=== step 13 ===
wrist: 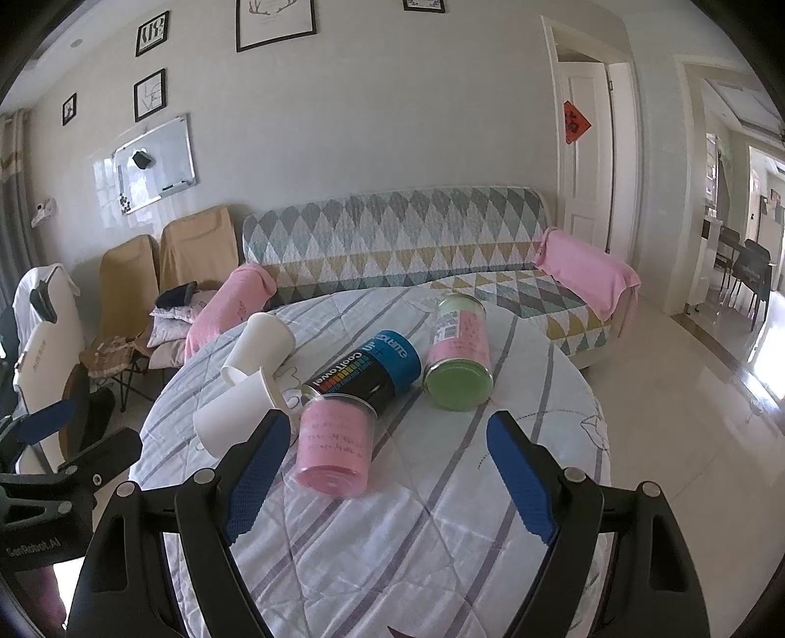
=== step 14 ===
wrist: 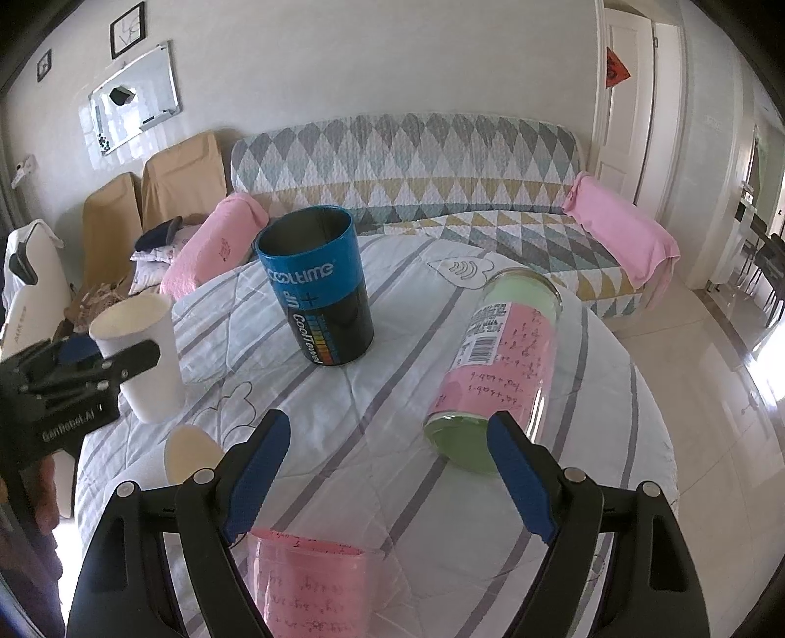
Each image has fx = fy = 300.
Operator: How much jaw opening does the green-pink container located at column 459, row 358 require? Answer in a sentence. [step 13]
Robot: The width across the green-pink container located at column 459, row 358 works out to 5.9 cm.
